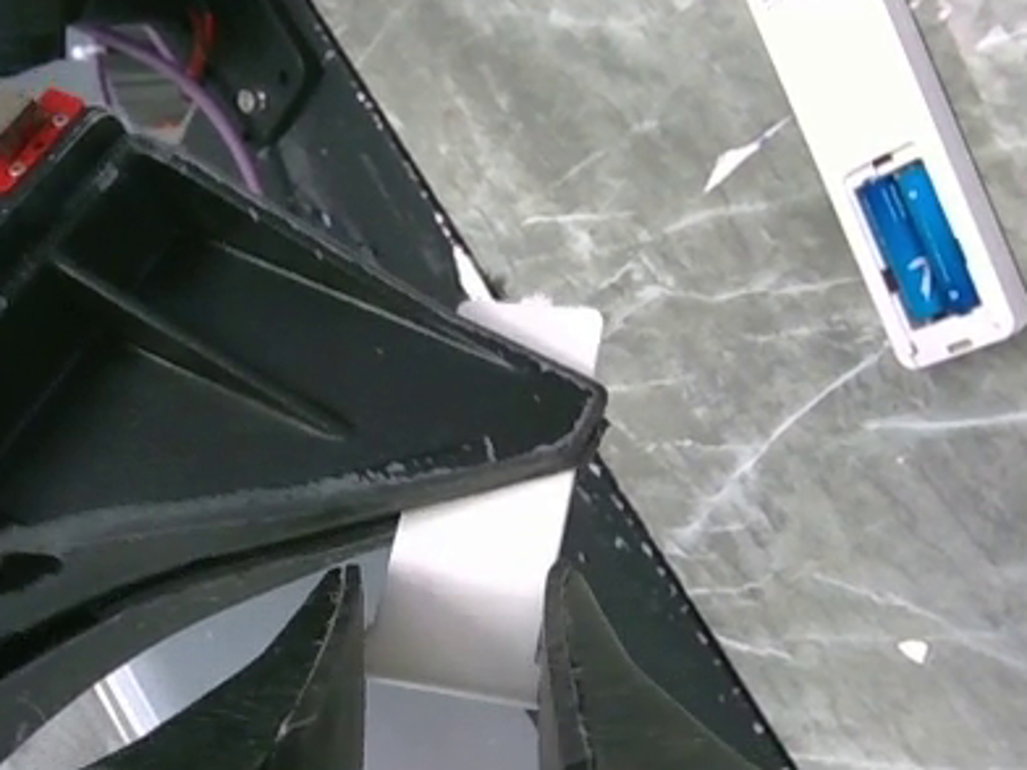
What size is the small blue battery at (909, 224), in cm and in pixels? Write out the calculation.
Actual span ≈ 4.4 cm
Edges: (888, 171), (946, 314)
Span in pixels = √((946 − 888)² + (314 − 171)²) = 154 px
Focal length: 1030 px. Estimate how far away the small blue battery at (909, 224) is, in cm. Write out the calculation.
Depth = focal length × actual span / span in pixels = 1030 × 4.4 / 154 = 29.4 cm
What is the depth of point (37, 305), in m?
0.147
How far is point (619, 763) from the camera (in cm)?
7.8
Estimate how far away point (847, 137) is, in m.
0.297
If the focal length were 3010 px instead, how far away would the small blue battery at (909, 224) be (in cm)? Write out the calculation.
Depth = focal length × actual span / span in pixels = 3010 × 4.4 / 154 = 86.0 cm
